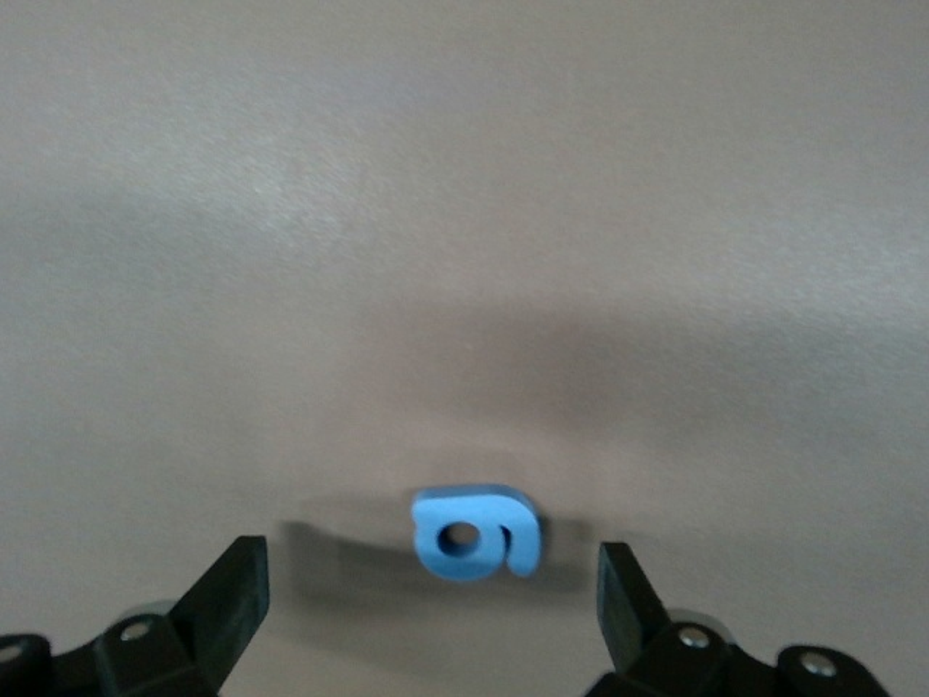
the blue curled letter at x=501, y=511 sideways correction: 1.9cm to the right
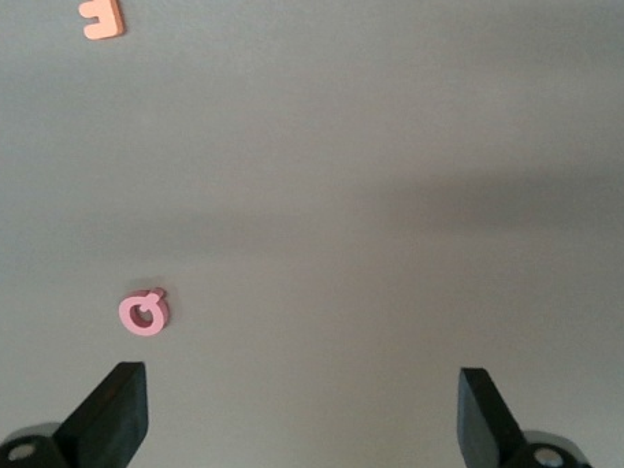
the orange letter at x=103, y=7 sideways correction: 12.1cm to the left
